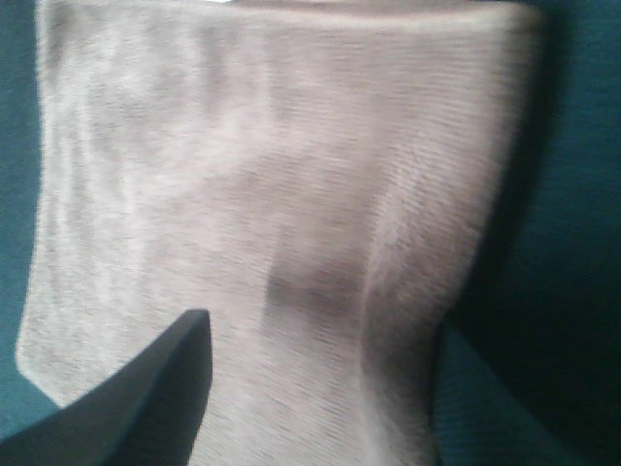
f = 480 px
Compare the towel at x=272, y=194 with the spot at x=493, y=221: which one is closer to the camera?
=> Going with the spot at x=493, y=221.
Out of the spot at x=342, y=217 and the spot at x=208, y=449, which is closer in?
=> The spot at x=342, y=217 is the nearer one.
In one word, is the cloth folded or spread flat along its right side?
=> Folded
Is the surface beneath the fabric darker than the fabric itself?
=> Yes, the surface underneath is a dark blue-green, while the fabric is a pale greyish pink.
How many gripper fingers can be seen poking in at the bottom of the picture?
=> Two fingers
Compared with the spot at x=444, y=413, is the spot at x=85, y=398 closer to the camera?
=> yes
